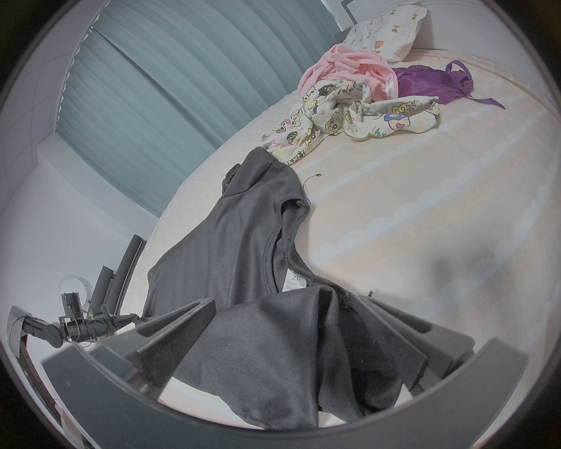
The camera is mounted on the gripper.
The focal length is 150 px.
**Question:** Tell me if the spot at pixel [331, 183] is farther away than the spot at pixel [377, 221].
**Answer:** Yes.

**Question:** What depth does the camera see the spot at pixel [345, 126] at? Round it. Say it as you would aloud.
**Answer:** Twenty centimetres.

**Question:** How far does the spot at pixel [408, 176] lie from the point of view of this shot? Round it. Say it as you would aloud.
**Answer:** Twelve centimetres.

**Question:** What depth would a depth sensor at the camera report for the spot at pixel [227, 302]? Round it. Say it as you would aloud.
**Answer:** Sixteen centimetres.

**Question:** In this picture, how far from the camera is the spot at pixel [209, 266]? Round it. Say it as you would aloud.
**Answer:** Twenty-three centimetres.

